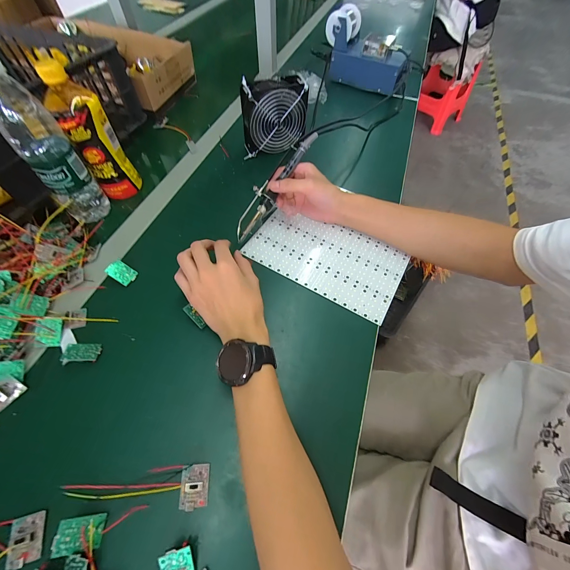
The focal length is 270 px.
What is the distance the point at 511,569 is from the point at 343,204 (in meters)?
0.506

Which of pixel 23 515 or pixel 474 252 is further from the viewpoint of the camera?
pixel 474 252

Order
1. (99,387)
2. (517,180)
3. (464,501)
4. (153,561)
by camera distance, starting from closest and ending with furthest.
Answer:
(153,561), (99,387), (464,501), (517,180)

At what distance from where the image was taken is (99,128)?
0.405m

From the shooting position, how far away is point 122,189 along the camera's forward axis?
485 mm

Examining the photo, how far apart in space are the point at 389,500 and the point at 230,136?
0.702 meters

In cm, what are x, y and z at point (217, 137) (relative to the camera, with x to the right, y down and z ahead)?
(-14.9, -32.4, 59.0)

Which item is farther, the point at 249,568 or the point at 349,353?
the point at 349,353

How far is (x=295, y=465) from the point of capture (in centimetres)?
23.6

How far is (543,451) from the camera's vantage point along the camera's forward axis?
0.279m

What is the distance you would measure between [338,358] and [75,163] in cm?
47.2

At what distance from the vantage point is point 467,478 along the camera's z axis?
0.374 metres

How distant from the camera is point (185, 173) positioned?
1.703 ft

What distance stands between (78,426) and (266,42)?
0.883 metres

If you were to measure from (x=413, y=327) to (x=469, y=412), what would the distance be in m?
0.835

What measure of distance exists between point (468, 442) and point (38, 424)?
547 mm

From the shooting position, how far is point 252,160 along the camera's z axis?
1.803 feet

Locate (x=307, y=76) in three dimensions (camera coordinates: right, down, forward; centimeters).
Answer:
(5.8, -53.5, 69.0)

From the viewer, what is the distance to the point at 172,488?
0.889 ft

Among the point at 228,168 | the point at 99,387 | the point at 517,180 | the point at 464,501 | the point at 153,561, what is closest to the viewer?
the point at 153,561

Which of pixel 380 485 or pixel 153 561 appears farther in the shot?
pixel 380 485

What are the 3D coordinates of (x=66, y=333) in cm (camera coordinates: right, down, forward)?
(-28.5, 6.4, 35.0)

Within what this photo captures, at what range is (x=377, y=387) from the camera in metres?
0.460
